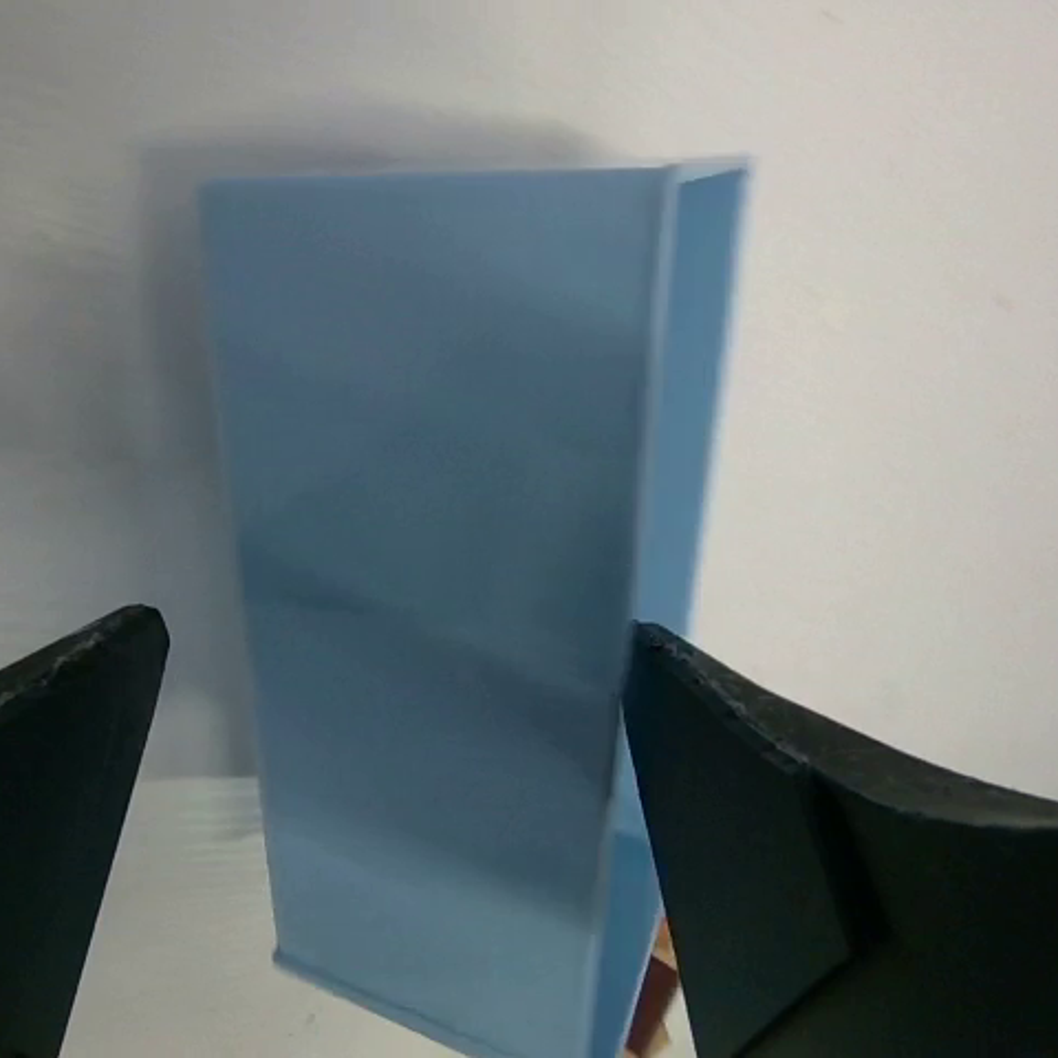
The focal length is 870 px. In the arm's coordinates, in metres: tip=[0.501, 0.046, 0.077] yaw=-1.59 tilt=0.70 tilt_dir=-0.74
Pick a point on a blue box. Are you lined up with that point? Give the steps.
Blue box: pixel (444, 554)
Where the gripper would land if lowered straight down: (385, 633)
Gap right in the image ~ 0.005 m
Gap up in the image ~ 0.018 m
Image right, in the arm's axes = (cos(yaw), sin(yaw)) = (cos(-1.59), sin(-1.59)) = (-0.019, -1.000)
Image up, in the arm's axes = (-sin(yaw), cos(yaw)) = (1.000, -0.019)
Move = gap right * image right + gap up * image up = 0.005 * (-0.019, -1.000) + 0.018 * (1.000, -0.019) = (0.018, -0.005) m
New position = tip + move = (0.501, 0.046) + (0.018, -0.005) = (0.519, 0.041) m
Distance to move = sqrt(0.018**2 + (-0.005)**2) = 0.019 m
Lined up (within 0.02 m)? 0.019 < 0.02, so yes
